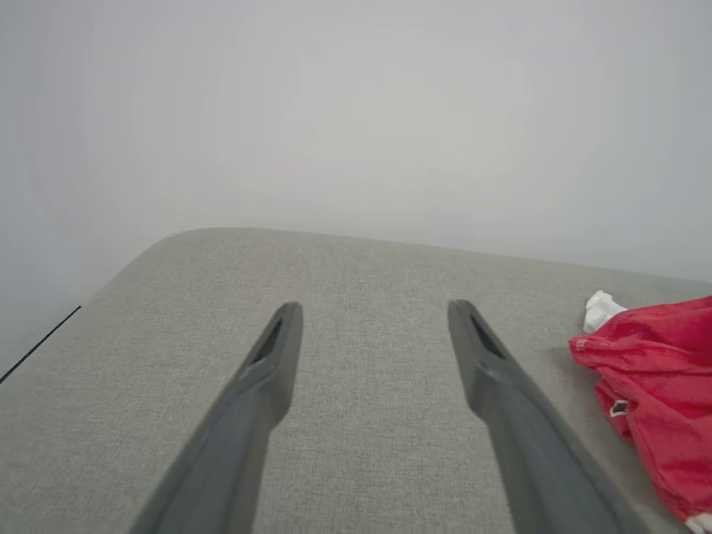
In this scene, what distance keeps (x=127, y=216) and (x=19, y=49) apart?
25.5 centimetres

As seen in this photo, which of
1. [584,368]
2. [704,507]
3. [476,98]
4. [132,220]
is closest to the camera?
[704,507]

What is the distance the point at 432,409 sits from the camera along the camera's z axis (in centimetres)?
25.1

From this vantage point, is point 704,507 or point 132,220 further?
point 132,220

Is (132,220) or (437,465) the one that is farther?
(132,220)

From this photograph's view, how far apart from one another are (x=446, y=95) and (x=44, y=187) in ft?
2.066

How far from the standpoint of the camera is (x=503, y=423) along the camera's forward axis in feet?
0.229

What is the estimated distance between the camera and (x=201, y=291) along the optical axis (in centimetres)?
35.1

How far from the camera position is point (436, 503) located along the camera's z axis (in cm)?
20.7

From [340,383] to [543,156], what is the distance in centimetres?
42.9

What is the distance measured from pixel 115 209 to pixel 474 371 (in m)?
0.675

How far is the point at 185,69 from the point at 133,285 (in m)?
0.302

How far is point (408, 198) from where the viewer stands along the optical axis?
0.547m

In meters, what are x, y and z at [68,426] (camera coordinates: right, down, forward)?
(-0.191, 0.106, 0.246)

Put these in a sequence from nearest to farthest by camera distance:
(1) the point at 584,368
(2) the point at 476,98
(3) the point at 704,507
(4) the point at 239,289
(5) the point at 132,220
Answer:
(3) the point at 704,507 → (1) the point at 584,368 → (4) the point at 239,289 → (2) the point at 476,98 → (5) the point at 132,220

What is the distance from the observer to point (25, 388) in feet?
0.884

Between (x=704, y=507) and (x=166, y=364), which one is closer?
(x=704, y=507)

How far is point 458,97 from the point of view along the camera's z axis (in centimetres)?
46.0

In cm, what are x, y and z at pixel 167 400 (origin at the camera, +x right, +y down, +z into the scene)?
(-13.1, 9.3, 26.0)

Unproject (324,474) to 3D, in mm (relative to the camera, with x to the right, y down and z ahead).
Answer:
(-19, 124, 220)

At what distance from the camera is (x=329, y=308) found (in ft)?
1.077

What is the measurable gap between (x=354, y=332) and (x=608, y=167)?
1.482 feet

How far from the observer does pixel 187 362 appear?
0.285 metres
